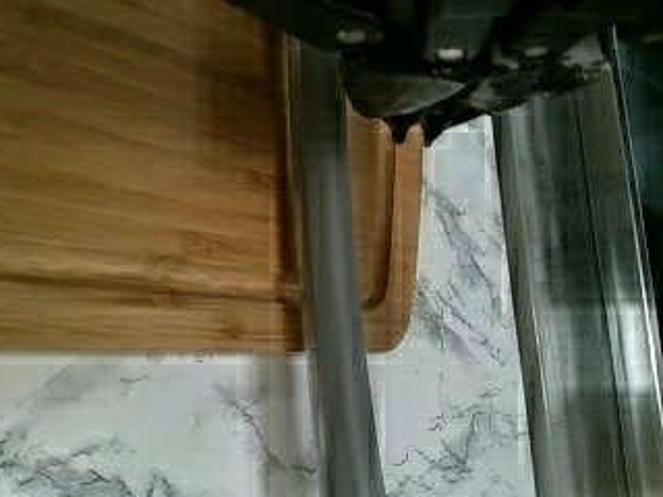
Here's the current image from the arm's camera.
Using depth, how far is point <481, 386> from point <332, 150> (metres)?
0.154
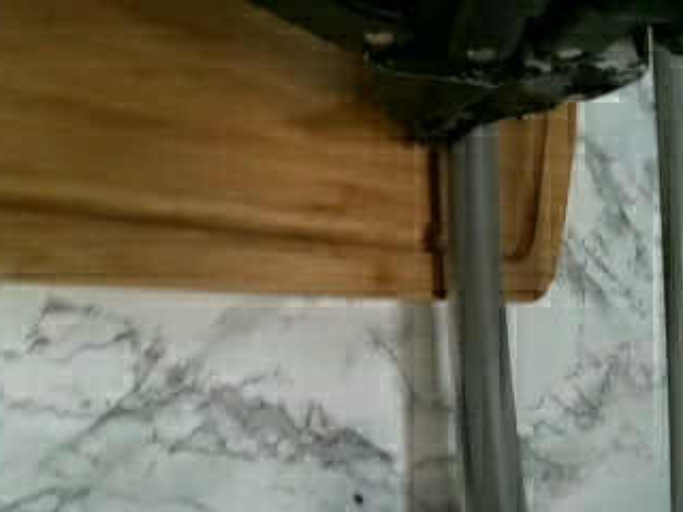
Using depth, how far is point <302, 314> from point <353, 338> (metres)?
0.021
